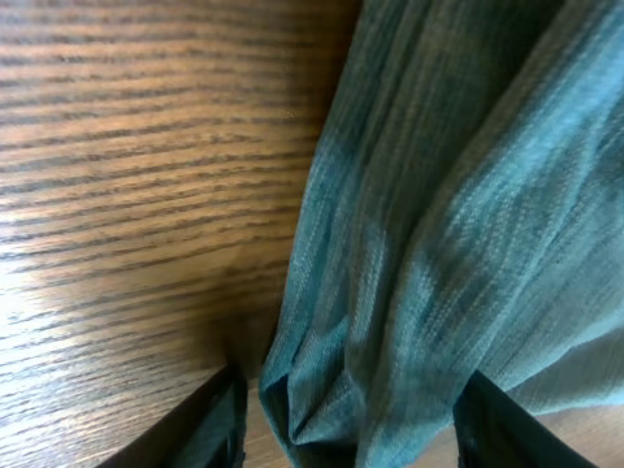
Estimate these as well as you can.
Please determine how far apart point (402, 46) and point (573, 386) are. Answer in cm.
12.3cm

Please determine how far apart point (371, 297) and point (456, 96) are. Answer in cm.
3.8cm

Please determine how far apart point (57, 242) and point (176, 176) are. Answer in cm.
2.1cm

I need to know which is nearer the camera, point (7, 402) or point (573, 386).
point (7, 402)

camera to point (402, 46) distance pls
Answer in cm.
6.5cm

distance camera point (456, 96)
Answer in cm.
6.7cm

What's the range from the camera to point (57, 242)? Answer in cm.
7.0cm

